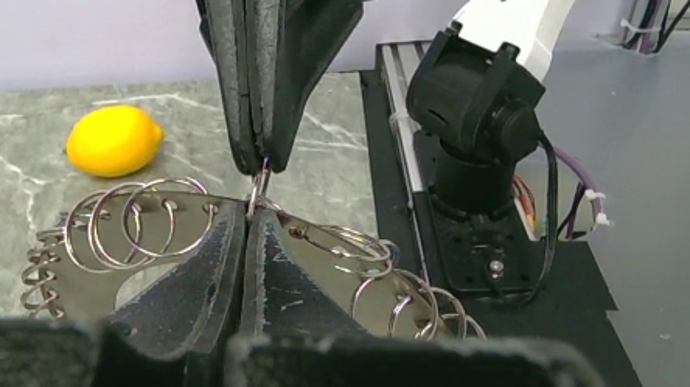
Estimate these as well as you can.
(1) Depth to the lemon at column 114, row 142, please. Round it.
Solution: 22 inches
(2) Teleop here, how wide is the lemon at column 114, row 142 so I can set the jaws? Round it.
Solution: 3 inches
